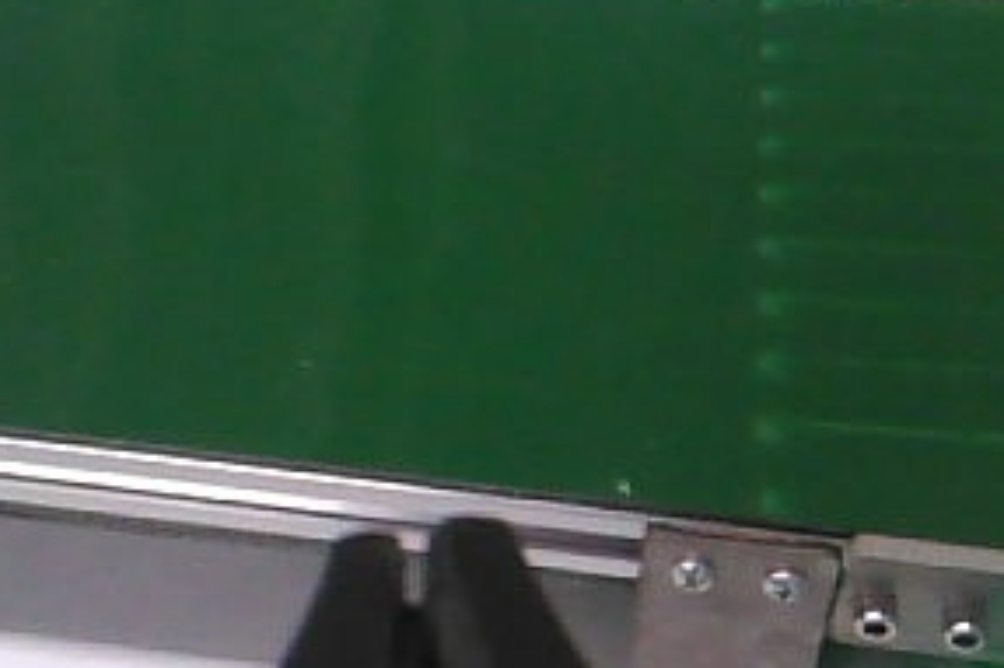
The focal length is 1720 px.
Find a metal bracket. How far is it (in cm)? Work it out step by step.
Position in the image: (729, 606)
Endpoints: (636, 624), (820, 646)
Apparent size = sqrt((820 - 636)^2 + (646 - 624)^2) = 185 px
Actual size: about 3.3 cm
Distance from the camera = focal length * actual size / apparent size = 1720 * 3.3 / 185 = 30.7 cm
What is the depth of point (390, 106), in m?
0.365
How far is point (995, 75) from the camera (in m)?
0.370
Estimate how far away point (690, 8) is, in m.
0.386
